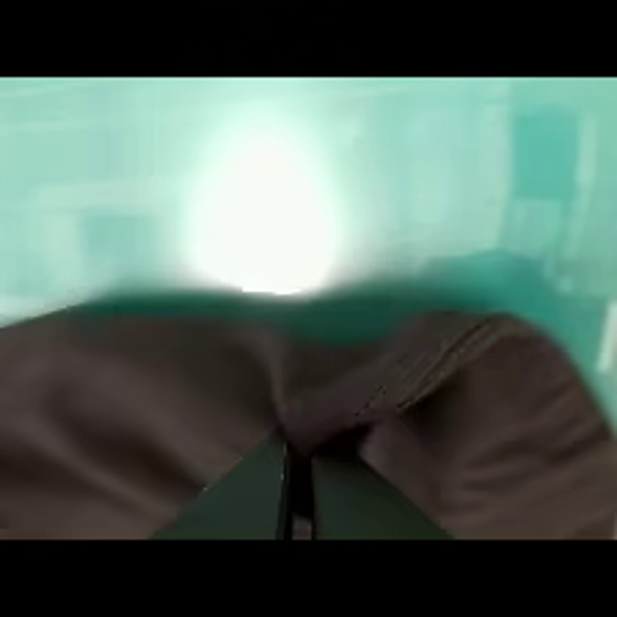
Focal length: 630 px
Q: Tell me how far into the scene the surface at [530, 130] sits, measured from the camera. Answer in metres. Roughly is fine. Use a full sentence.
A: The estimated depth of the surface at [530, 130] from the camera is 0.19 metres.
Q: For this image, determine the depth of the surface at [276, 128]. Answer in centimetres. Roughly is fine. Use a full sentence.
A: From where the picture was taken, the surface at [276, 128] is about 21 centimetres away.
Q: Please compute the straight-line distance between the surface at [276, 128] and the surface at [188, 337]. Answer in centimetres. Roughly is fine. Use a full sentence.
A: The surface at [276, 128] and the surface at [188, 337] sit about 8 centimetres from each other.
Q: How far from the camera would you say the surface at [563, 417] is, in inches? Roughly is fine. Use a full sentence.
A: In camera coordinates, the surface at [563, 417] has a depth of 8 inches.
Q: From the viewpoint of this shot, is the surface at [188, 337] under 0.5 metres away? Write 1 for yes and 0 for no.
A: 1
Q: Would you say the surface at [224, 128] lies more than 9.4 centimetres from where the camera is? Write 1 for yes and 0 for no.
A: 1
